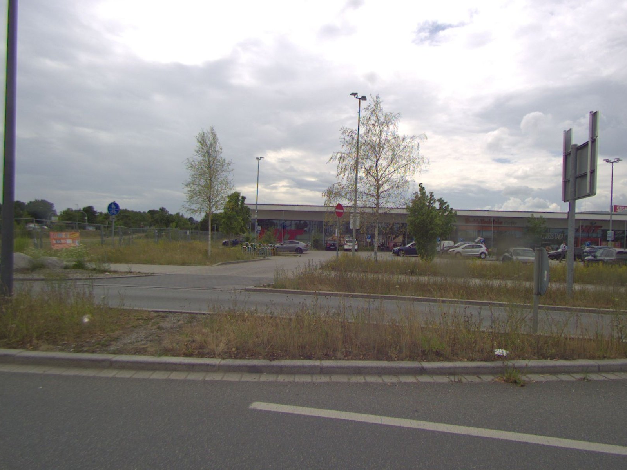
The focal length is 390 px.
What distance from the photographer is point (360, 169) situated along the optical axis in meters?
17.5

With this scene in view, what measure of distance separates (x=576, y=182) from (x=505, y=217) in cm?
5663

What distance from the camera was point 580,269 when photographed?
587 inches

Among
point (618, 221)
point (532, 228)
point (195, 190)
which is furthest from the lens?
point (618, 221)

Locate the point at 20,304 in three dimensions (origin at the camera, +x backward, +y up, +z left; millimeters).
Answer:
(-5720, -971, 4249)

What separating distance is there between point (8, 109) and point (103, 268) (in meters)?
9.49

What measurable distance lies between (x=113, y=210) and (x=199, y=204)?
406 centimetres

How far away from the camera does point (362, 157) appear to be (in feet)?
58.6

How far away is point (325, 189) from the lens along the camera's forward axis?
62.7ft

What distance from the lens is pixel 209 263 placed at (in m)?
16.7

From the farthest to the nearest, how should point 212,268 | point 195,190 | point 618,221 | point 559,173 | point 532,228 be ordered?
point 618,221 > point 532,228 > point 195,190 > point 212,268 > point 559,173

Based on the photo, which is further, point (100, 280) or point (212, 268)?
point (212, 268)

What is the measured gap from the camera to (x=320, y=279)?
10.8 m

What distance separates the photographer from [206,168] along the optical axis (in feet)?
65.7

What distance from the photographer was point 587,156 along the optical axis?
974 centimetres

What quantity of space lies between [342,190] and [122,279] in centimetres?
941

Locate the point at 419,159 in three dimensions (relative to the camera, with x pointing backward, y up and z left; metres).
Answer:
(-18.13, 3.42, -5.01)

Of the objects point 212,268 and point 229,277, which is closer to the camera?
point 229,277

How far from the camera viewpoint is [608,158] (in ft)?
131

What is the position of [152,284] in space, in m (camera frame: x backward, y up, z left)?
(-10.94, -1.33, 4.50)

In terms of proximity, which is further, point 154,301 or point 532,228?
point 532,228

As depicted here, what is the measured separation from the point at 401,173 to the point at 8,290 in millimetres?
15456

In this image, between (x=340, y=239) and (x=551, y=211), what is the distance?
105ft
